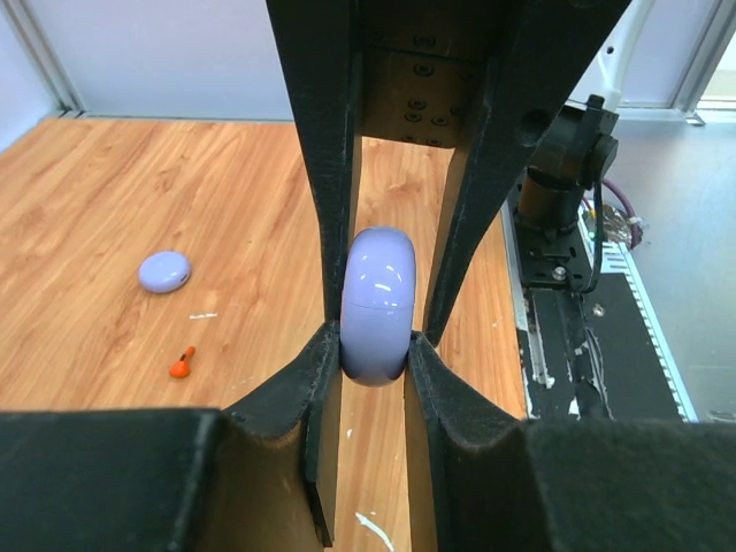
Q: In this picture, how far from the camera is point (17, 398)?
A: 373 mm.
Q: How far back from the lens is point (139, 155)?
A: 634 mm.
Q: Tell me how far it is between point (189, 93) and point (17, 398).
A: 578 mm.
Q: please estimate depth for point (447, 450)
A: 57 mm.
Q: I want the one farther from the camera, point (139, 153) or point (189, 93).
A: Point (189, 93).
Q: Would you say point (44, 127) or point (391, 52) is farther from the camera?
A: Point (44, 127).
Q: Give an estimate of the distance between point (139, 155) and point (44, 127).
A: 211 mm.
